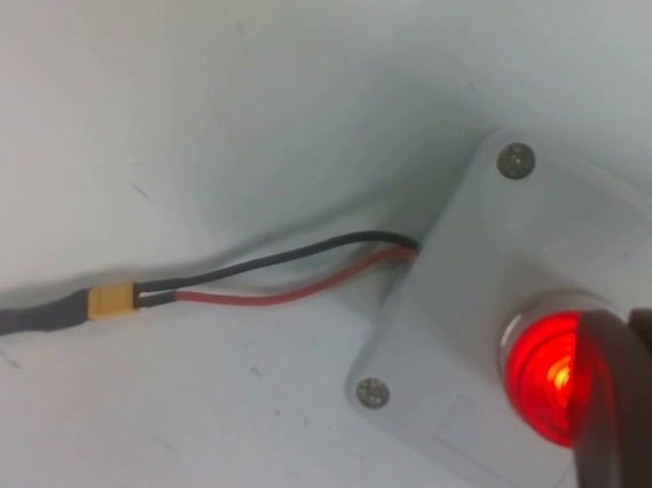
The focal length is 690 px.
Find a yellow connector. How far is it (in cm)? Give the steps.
Location: (110, 300)
Edges: (88, 303), (133, 299)
Size in pixels = √((133 − 88)² + (303 − 299)²) = 45 px
Actual size ≈ 1.5 cm
Depth = focal length × actual size ÷ size in pixels = 690 × 1.5 ÷ 45 = 23.0 cm
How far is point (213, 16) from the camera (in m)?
0.215
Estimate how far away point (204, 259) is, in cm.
22.7
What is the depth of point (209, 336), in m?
0.231
